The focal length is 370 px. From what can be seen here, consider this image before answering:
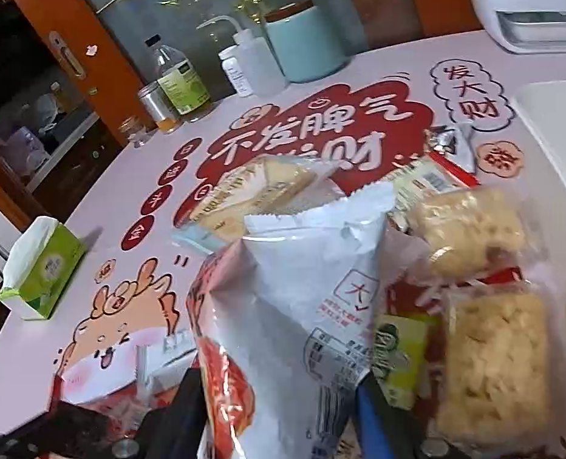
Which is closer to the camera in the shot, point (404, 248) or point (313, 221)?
point (313, 221)

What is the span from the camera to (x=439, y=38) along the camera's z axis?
1.844 ft

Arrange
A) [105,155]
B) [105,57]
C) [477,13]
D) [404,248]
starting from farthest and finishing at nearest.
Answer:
[105,155] → [105,57] → [477,13] → [404,248]

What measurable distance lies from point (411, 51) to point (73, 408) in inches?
26.05

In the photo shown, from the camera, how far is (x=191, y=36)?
0.70 metres

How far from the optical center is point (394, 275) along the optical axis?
0.748 ft

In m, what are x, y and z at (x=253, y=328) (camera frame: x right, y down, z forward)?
(-0.008, 0.027, 0.097)

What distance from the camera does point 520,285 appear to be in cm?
20.4

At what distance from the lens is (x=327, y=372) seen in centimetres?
9.6

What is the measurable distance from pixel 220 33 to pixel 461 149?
588mm

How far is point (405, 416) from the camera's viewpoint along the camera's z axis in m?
0.09

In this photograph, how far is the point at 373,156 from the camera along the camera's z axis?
0.37 meters

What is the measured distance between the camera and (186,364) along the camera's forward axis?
25.5 cm

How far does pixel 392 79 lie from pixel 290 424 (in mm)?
513

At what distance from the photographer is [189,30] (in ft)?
2.27

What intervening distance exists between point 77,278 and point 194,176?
0.23 metres

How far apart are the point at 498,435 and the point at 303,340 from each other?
4.53 inches

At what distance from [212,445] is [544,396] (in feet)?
0.48

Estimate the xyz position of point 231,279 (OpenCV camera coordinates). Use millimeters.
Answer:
(-15, 14, 104)

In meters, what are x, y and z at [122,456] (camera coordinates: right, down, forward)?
(-0.036, 0.049, 0.065)

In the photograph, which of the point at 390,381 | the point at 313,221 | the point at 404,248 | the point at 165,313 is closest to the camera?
the point at 313,221

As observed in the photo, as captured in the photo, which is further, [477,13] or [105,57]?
[105,57]

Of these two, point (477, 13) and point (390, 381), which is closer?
point (390, 381)
